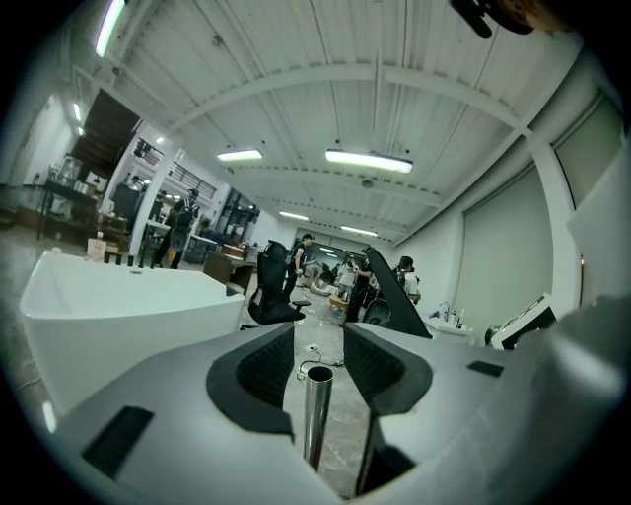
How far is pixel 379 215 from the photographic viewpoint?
3988 millimetres

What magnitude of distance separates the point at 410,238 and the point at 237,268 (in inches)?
184.77

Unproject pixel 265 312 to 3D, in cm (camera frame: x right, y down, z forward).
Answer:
(-50.2, 60.9, 134.4)

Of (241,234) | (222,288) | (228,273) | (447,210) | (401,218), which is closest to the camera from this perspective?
(222,288)

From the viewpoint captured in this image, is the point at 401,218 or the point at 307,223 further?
the point at 307,223

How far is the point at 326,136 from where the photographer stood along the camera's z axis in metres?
1.920

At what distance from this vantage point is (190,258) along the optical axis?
3.351 metres

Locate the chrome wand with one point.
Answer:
[316, 415]

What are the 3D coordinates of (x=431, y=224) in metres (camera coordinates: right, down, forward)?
(2.636, -0.586, 2.935)

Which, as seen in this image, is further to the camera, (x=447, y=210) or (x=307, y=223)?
(x=307, y=223)

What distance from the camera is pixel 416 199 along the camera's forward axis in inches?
92.98

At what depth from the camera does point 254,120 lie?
1.837 meters

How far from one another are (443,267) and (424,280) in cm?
64.9

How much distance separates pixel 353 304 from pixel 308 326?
3.098 ft

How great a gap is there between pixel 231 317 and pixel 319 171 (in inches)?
114.76

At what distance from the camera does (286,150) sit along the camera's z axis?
247.3 centimetres

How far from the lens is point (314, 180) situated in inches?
116.40

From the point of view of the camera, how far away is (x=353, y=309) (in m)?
2.671
